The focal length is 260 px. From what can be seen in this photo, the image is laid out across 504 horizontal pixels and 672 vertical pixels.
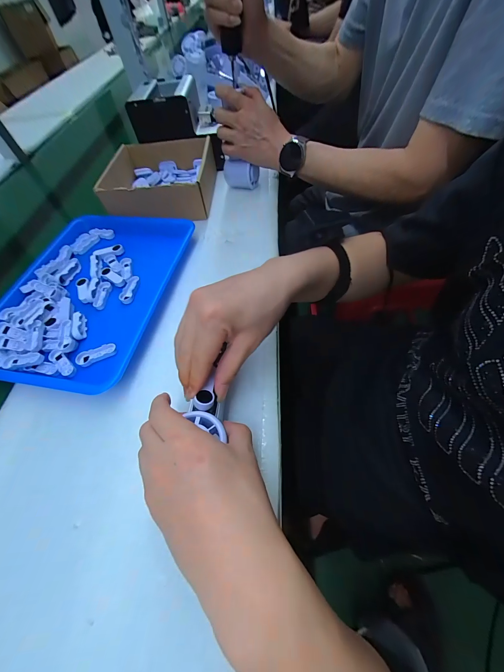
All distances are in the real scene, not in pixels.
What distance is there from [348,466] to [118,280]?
1.563 ft

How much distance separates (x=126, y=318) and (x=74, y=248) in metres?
0.219

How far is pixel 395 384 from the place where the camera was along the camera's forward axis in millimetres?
423

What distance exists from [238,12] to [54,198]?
79.0 cm

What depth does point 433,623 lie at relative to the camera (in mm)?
630

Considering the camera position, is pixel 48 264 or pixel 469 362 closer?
pixel 469 362

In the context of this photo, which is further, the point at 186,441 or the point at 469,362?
the point at 469,362

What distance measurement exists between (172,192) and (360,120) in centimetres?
42.5

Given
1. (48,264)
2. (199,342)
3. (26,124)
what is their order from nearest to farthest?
(199,342) < (48,264) < (26,124)

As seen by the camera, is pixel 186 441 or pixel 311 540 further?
pixel 311 540

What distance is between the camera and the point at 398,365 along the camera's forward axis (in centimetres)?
42.3

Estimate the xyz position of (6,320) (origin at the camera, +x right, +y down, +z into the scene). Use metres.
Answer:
(-0.359, -0.022, 0.377)

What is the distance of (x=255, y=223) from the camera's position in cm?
48.6

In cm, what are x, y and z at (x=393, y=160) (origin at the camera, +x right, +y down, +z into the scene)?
(21.0, -26.0, 38.2)

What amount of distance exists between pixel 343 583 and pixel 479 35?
42.13 inches

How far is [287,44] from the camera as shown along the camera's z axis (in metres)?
0.461

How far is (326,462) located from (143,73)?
0.928m

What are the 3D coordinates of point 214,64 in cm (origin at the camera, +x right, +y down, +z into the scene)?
(-11.8, -84.5, 80.6)

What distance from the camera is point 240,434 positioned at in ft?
0.775

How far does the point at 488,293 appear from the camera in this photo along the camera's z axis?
0.233m

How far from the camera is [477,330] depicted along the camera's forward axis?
0.241 metres

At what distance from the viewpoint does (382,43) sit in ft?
1.367

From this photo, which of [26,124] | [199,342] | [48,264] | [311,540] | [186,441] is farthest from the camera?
[26,124]
